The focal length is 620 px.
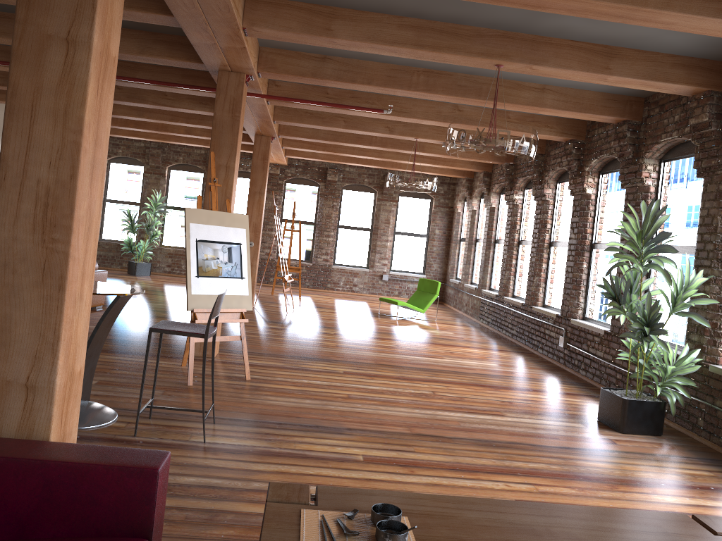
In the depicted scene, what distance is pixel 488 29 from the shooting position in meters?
5.42

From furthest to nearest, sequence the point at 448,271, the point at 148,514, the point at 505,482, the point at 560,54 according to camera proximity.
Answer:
1. the point at 448,271
2. the point at 560,54
3. the point at 505,482
4. the point at 148,514

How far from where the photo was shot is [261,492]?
3443 millimetres

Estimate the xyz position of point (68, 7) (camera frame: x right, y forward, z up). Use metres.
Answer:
(-1.08, 2.31, 0.87)

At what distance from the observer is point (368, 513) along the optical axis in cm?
207

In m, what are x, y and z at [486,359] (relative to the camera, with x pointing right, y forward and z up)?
(1.71, 8.51, -1.61)

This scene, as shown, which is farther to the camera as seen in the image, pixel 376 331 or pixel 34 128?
pixel 376 331

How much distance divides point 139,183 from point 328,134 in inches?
270

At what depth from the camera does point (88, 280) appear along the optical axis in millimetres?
2541

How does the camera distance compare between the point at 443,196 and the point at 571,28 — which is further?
the point at 443,196

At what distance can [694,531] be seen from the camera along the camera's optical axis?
7.26 feet

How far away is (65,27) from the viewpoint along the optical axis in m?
2.31

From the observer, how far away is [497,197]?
42.0 feet

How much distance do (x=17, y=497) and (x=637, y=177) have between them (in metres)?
6.71

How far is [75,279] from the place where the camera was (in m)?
2.40

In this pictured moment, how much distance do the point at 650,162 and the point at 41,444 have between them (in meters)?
6.63

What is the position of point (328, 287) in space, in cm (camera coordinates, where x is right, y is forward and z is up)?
(-84, 1604, -117)

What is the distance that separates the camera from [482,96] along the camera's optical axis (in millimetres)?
6913

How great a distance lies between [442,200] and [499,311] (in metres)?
5.27

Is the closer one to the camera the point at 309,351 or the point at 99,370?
the point at 99,370

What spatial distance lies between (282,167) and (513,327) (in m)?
7.71

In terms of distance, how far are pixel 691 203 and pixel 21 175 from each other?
6156 mm

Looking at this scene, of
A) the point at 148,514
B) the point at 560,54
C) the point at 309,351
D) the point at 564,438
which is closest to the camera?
the point at 148,514
